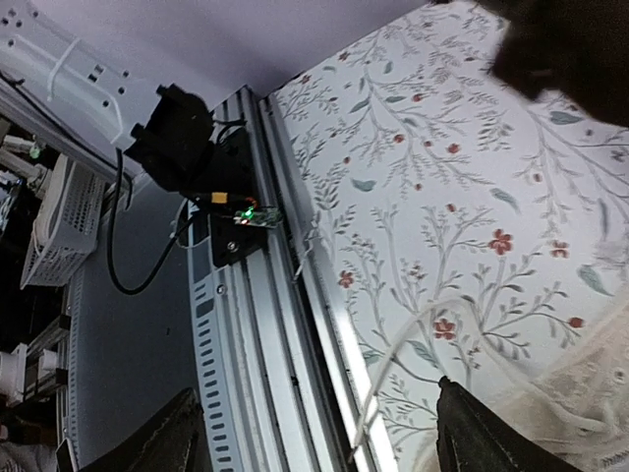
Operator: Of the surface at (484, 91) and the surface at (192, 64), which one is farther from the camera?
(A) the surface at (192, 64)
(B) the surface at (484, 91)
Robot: A
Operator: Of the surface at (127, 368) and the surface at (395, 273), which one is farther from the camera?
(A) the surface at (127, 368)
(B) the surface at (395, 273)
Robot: A
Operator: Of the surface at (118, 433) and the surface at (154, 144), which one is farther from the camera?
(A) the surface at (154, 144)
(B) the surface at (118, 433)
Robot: B
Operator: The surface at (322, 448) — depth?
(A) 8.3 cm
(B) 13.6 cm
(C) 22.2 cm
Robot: C
